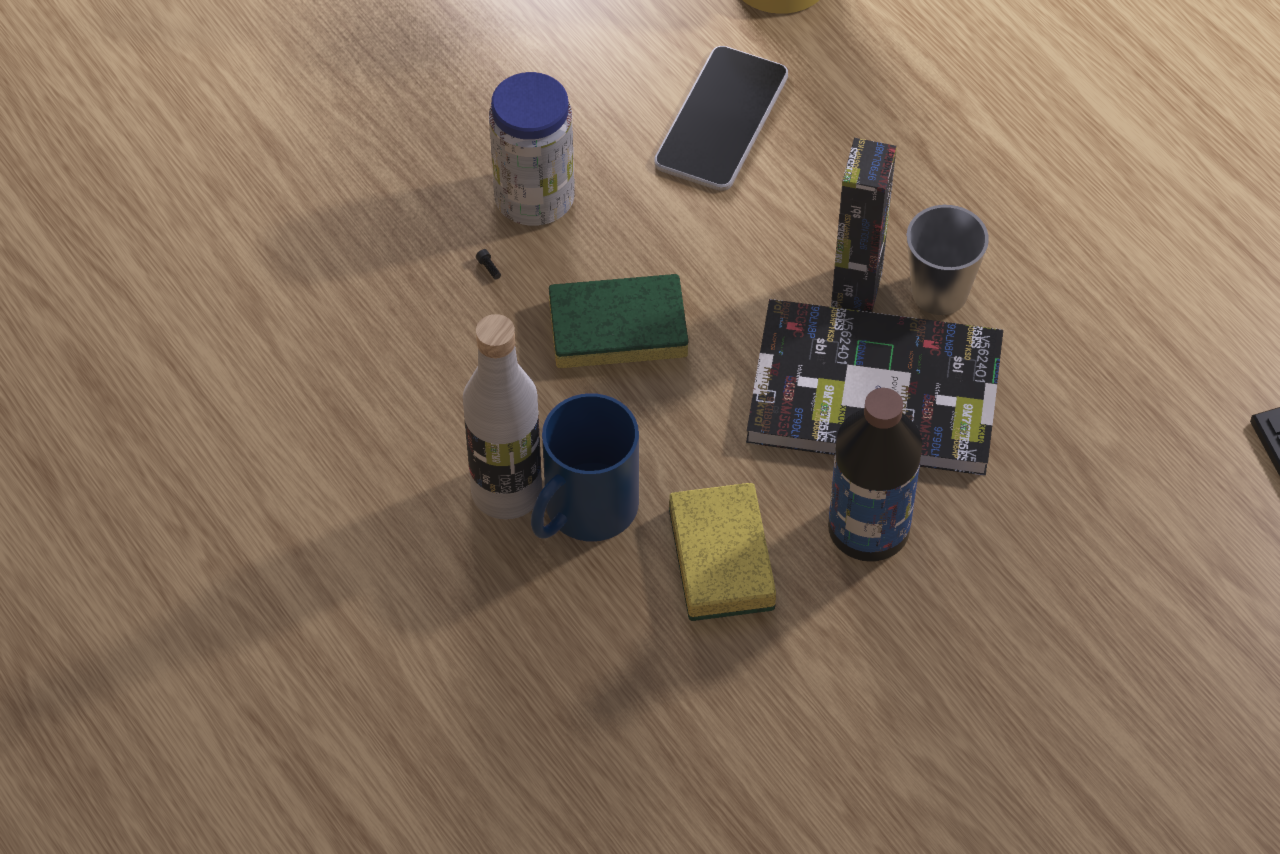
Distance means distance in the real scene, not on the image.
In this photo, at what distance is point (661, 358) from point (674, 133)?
0.246m

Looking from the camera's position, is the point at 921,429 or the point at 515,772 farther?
the point at 921,429

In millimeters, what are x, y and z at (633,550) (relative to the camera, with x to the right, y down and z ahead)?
(-5, 102, 2445)

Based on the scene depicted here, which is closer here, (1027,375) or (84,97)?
(1027,375)

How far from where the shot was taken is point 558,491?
7.888 ft

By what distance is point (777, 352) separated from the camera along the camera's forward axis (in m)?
2.532

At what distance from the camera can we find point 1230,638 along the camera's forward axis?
2.398 m

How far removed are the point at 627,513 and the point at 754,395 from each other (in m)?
0.161

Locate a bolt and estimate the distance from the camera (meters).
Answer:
[488, 263], 2.596 meters

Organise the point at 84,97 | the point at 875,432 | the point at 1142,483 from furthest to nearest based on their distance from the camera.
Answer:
the point at 84,97
the point at 1142,483
the point at 875,432

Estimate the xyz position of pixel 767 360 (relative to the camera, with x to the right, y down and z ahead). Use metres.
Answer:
(0.109, -0.057, 2.527)

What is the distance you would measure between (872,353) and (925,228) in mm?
121

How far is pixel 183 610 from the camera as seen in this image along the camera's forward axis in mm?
2414

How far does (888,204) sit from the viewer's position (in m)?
2.500

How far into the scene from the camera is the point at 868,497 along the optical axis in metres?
2.357

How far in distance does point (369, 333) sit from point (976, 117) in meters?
0.595

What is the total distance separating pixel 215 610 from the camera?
241.4 cm

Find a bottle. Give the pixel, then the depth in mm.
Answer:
(502, 425), 2345 mm

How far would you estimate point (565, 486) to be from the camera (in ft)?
7.839
